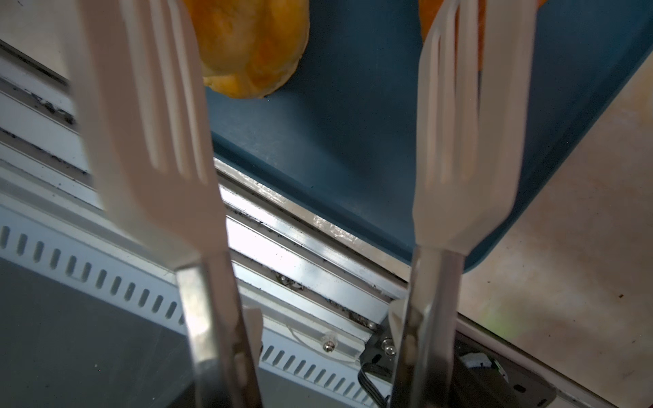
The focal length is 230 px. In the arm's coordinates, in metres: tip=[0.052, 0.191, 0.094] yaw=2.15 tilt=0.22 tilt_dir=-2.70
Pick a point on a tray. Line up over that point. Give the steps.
Tray: pixel (336, 141)
Going straight down, the gripper lands at: (324, 238)
Offset right in the image: about 0.009 m
Offset up in the image: about 0.070 m
Image right, in the arm's axes = (cos(yaw), sin(yaw)) = (cos(2.15), sin(2.15)) = (-0.547, 0.837)
Image up, in the arm's axes = (-sin(yaw), cos(yaw)) = (-0.837, -0.547)
Move = offset right * image right + offset up * image up = 0.009 * (-0.547, 0.837) + 0.070 * (-0.837, -0.547) = (-0.064, -0.031) m
Goal = tip + move = (0.052, 0.191) + (-0.064, -0.031) = (-0.012, 0.160) m
Distance to move = sqrt((-0.064)^2 + (-0.031)^2) = 0.071 m
Lined up already (within 0.02 m)? 0.071 >= 0.02, so no
